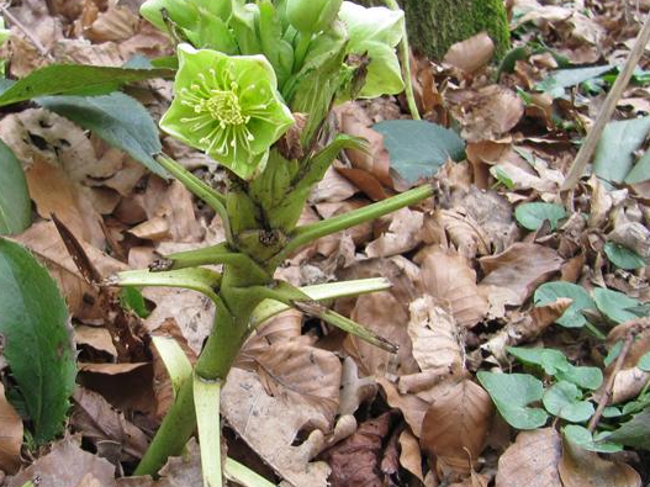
Q: Please tell me the depth of the bare stick at pixel (637,49) as seen from the camera. Give it in inches.
A: Depth: 26.6 inches.
Q: Which of the dark green leaf at pixel (32,334) and the green hellebore flower at pixel (226,107) is at the front, depth-wise?
A: The green hellebore flower.
Q: Need depth of the cluster of flower buds at pixel (267,36) from the camera. Give it in inches.
A: Looks like 17.7 inches.
Q: Distance of pixel (130,371) from the lens? Give it in inches.
A: Approximately 24.3 inches.
